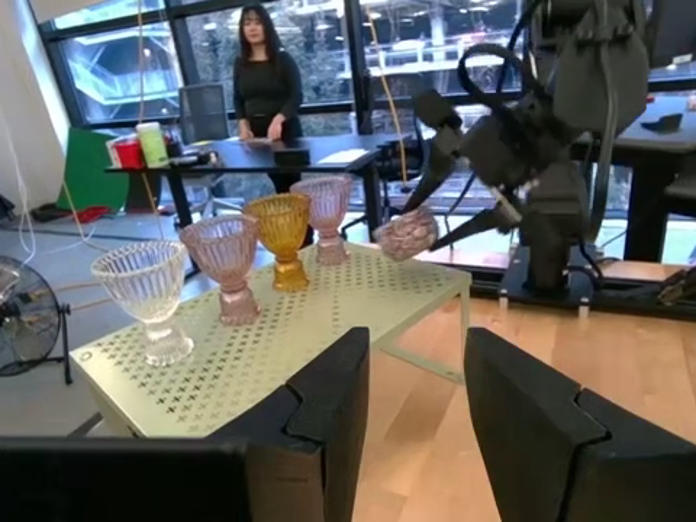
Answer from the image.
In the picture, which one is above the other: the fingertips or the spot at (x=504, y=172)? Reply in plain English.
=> The spot at (x=504, y=172) appears above the fingertips in the picture.
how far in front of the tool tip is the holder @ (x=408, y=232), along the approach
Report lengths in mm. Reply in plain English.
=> The fingertips would come level with the holder @ (x=408, y=232) after a forward move of 350 millimeters.
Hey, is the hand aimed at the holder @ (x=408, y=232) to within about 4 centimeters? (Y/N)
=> N
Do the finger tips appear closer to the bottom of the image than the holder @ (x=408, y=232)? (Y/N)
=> Y.
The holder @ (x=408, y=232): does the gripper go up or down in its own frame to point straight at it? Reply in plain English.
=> In the gripper's frame, the vertical direction toward the holder @ (x=408, y=232) is down.
